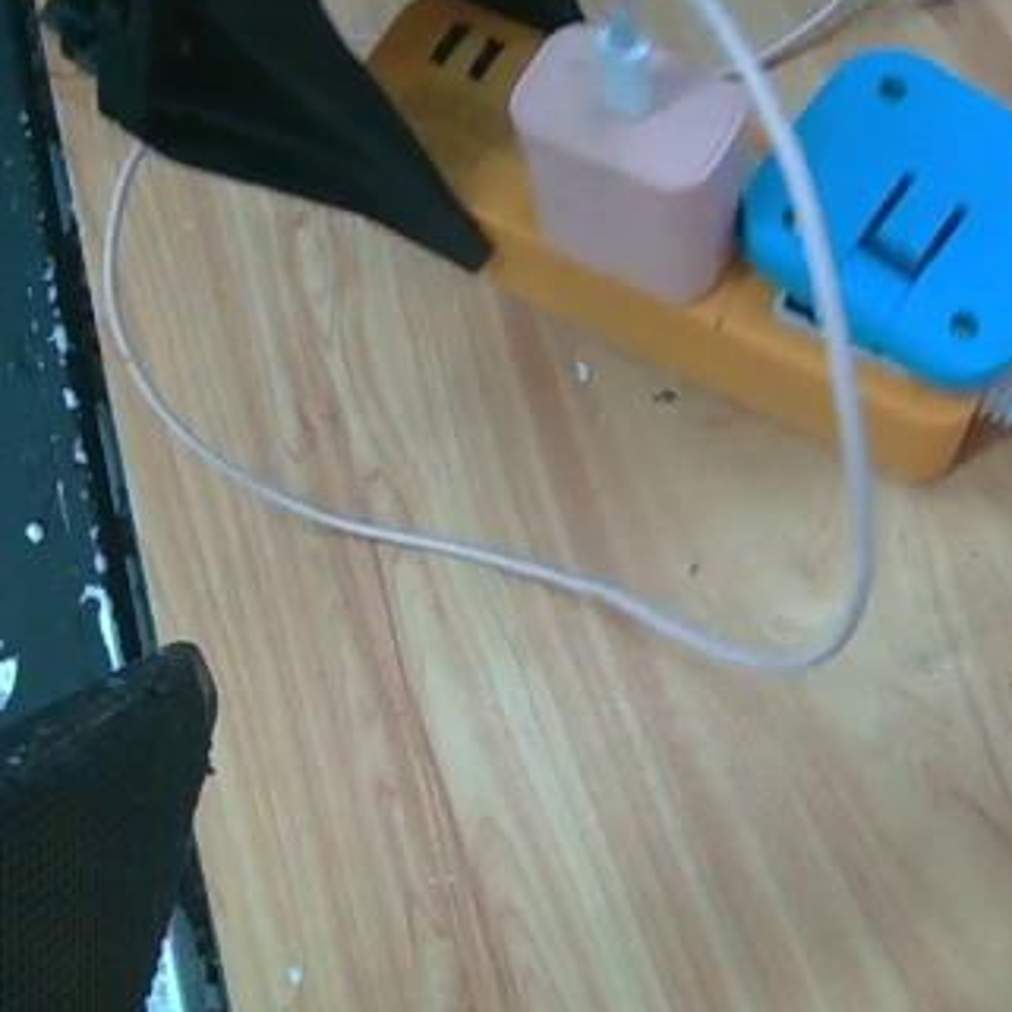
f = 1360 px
**Seen from the wrist camera, is moving the pink plug toward the blue plug adapter a move to the right or to the left?
(a) left
(b) right**
b

**On the screen, to get to the pink plug, which vertical direction does the orange power strip need to take?
(a) up
(b) down**
a

**To get the orange power strip over to the blue plug adapter, would it have to go right or left in the image?
(a) left
(b) right**
b

